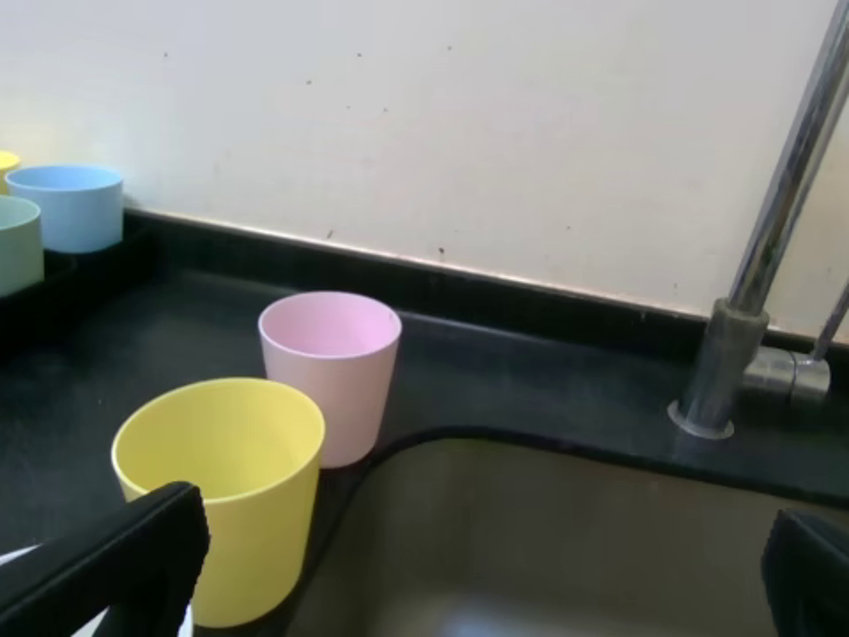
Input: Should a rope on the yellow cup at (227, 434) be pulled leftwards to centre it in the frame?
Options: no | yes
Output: no
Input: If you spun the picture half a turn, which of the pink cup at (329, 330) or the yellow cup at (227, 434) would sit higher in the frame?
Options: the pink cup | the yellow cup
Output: the yellow cup
